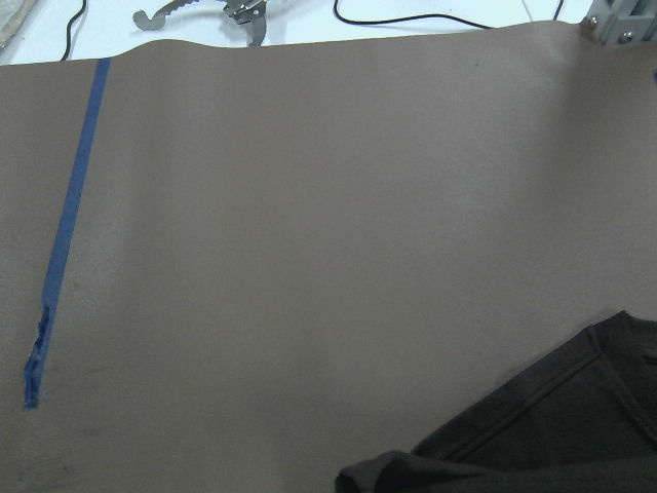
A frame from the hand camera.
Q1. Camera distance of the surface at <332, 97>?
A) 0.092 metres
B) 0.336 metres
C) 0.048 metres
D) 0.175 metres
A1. B

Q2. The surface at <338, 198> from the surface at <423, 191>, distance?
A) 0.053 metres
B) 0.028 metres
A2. A

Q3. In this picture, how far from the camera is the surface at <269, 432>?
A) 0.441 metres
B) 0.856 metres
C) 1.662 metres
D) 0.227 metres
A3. D

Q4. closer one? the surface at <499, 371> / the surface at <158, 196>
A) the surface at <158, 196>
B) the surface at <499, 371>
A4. B

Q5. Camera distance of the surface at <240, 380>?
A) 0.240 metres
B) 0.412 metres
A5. A

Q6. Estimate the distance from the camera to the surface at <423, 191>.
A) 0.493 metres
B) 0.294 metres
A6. B

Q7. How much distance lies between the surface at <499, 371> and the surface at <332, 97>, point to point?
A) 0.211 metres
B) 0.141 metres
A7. A

